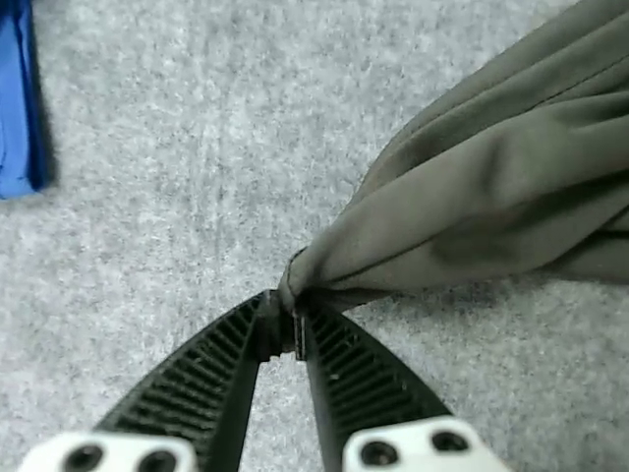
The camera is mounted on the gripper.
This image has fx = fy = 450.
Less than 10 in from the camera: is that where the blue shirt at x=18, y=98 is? Yes.
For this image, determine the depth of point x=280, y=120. The depth is 5.9 in.
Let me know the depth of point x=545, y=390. That's 5.5 in.
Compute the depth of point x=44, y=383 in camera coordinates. It's 7.0 in away.
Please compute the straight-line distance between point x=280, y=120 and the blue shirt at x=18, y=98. About 3.7 in.
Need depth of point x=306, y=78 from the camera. I'd say 5.8 in.
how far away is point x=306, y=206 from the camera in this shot Approximately 5.9 in.
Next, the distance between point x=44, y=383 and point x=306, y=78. 6.1 in
